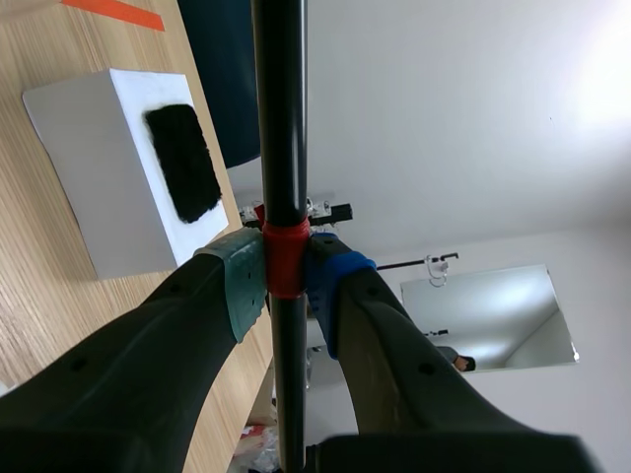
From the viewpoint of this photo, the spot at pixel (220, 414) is 487 mm away.
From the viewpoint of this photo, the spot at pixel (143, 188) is 291 mm away.
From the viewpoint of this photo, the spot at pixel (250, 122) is 655 mm away.
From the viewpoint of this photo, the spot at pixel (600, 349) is 2169 mm away.
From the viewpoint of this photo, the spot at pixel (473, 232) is 2501 mm away.
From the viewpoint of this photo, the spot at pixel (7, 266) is 252 mm away.
